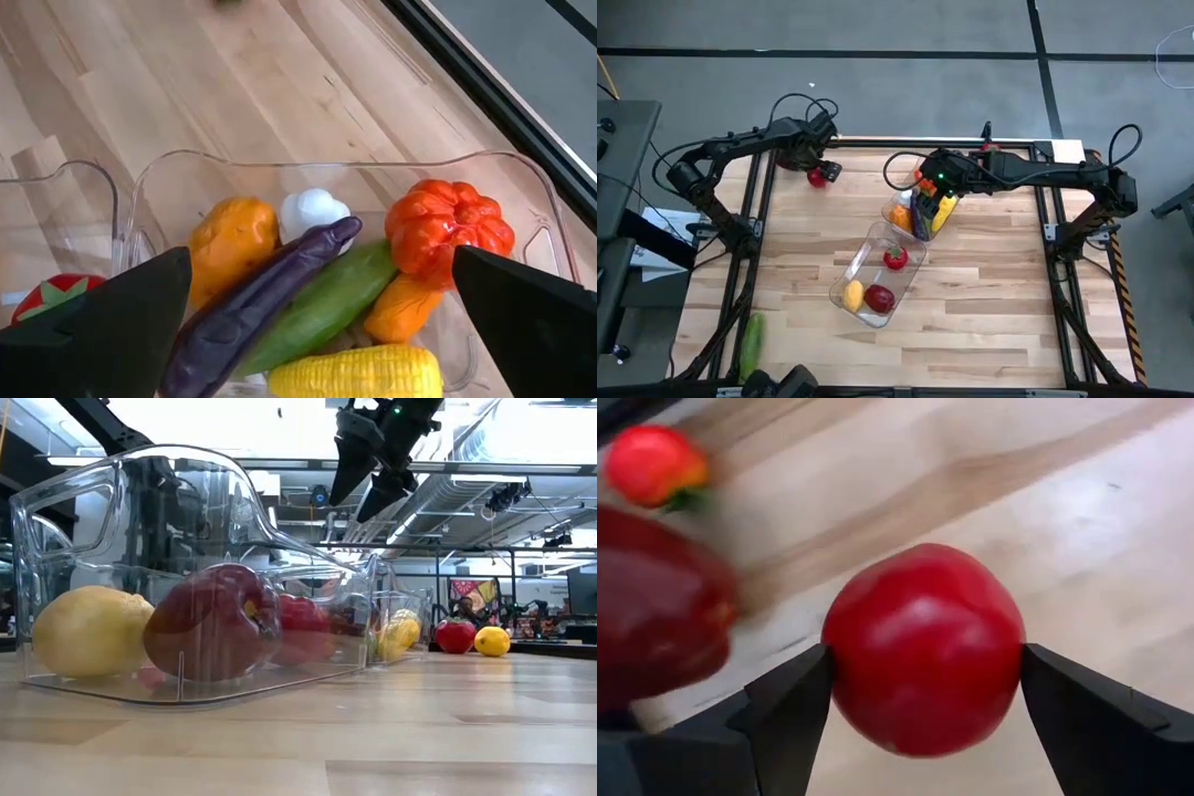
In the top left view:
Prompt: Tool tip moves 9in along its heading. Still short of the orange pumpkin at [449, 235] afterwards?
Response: Nope

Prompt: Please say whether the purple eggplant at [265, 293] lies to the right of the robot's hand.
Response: Nope

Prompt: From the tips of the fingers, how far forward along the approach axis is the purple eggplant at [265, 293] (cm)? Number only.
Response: 9.3

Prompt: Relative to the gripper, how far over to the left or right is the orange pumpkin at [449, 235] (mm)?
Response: 86 right

